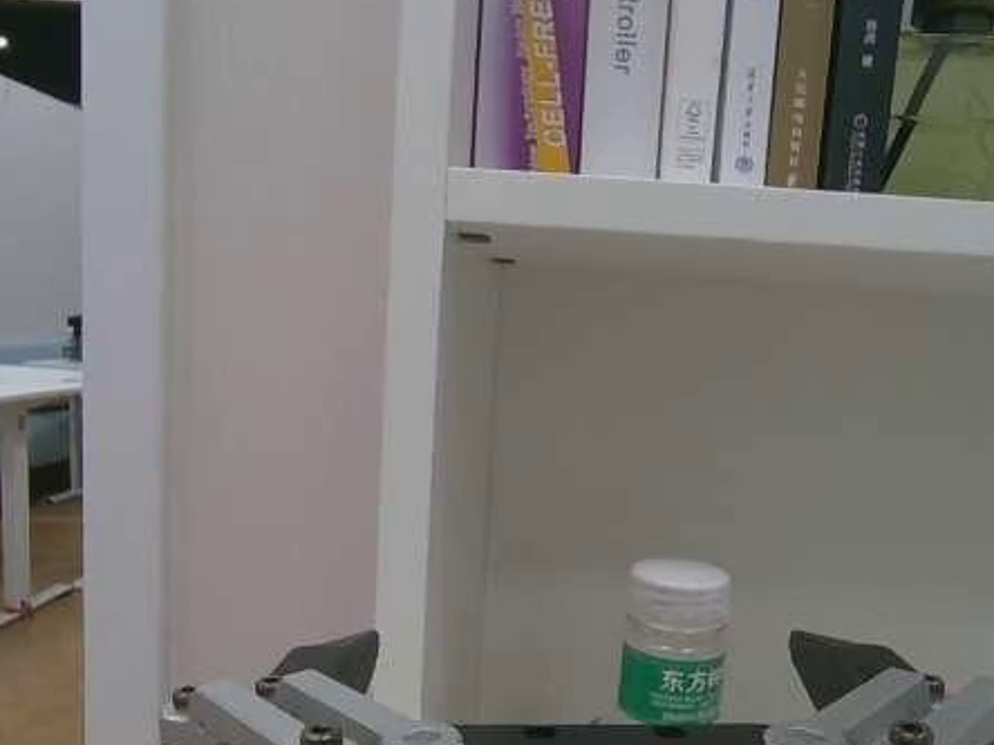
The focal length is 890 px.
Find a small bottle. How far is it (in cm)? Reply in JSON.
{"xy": [672, 647], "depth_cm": 32.9}
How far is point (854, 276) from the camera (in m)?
0.42
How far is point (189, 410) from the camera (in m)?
0.56
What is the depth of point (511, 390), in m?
0.54
